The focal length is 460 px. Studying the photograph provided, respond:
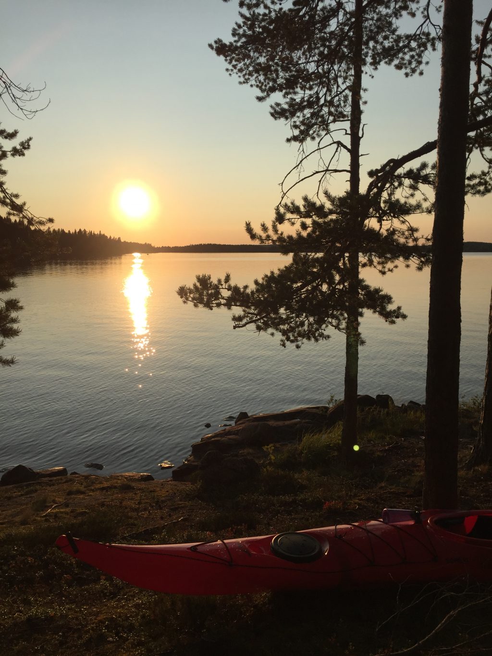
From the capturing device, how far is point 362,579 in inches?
197

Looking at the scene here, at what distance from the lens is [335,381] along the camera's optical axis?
2553 cm

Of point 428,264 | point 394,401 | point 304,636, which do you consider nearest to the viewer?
point 304,636

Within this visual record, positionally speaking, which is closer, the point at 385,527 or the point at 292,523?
the point at 385,527

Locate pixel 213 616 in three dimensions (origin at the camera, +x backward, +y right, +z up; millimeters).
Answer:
(-4750, -343, -3011)

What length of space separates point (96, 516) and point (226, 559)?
3984 mm

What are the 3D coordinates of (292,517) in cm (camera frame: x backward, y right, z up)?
(-777, 79, -323)

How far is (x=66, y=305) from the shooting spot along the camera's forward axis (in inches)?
2160

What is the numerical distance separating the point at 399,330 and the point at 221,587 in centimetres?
3606

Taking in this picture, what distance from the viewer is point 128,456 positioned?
55.1ft

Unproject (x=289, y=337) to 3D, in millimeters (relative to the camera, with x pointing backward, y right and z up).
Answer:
(-9273, 875, -196)

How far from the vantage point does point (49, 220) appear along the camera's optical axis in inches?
356

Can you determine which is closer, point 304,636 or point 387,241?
point 304,636

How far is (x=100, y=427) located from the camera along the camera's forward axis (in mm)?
19609

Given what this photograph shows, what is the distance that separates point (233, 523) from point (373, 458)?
4937mm

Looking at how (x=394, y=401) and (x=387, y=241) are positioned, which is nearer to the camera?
(x=387, y=241)

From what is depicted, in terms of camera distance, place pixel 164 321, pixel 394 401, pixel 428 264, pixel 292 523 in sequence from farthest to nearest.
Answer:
1. pixel 164 321
2. pixel 394 401
3. pixel 428 264
4. pixel 292 523

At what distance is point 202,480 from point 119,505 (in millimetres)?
1861

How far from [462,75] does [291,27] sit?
12.1 ft

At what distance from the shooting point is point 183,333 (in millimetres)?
41156

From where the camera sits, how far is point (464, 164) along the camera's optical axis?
5.72 meters

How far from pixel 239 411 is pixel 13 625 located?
17.0 meters

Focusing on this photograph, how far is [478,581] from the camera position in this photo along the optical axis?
4.98 m
